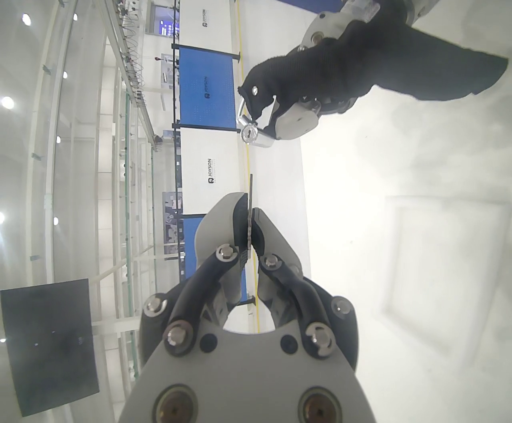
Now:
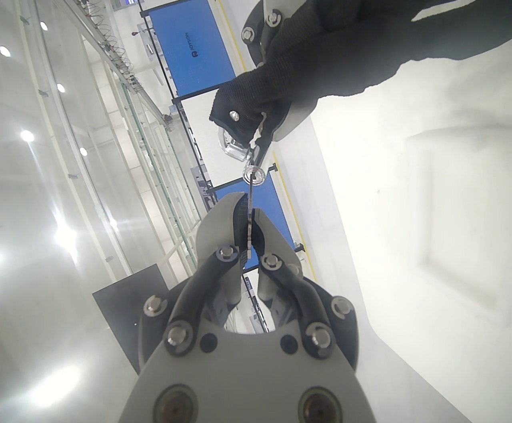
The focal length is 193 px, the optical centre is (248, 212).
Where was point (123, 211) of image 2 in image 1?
[70, 212]
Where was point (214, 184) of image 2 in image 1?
[183, 212]
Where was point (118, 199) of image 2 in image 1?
[72, 197]
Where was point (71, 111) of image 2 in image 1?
[64, 97]
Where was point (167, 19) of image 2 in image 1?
[193, 59]
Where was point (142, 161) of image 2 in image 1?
[115, 168]
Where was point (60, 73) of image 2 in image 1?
[70, 61]
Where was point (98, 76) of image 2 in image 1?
[106, 79]
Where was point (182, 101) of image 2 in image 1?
[181, 129]
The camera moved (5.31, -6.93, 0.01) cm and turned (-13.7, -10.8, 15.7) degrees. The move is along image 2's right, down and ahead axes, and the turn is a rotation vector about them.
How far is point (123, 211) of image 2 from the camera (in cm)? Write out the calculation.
In image 1: (70, 212)
Lens distortion: too large to triangulate
Estimated depth ≈ 457.5 cm
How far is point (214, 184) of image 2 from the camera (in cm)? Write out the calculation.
In image 1: (183, 212)
Lens distortion: small
Without the rotation = (183, 212) rotated by (13.7, 10.8, -15.7) degrees = (217, 179)
Shift in y = 179 - 184 = -5 px, too small to triangulate
Estimated depth ≈ 318.6 cm
